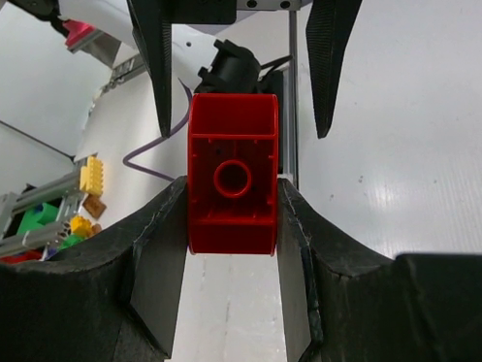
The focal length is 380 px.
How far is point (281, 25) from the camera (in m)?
0.719
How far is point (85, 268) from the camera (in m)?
0.061
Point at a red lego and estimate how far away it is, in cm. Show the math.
Pixel: (234, 127)
Edge pixels: (233, 94), (233, 252)
Size in pixels = 252 − 94 = 158 px
Physical size ≈ 5.8 cm
Distance from the camera = focal length × physical size / size in pixels = 380 × 5.8 / 158 = 13.9 cm
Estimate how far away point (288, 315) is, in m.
0.092
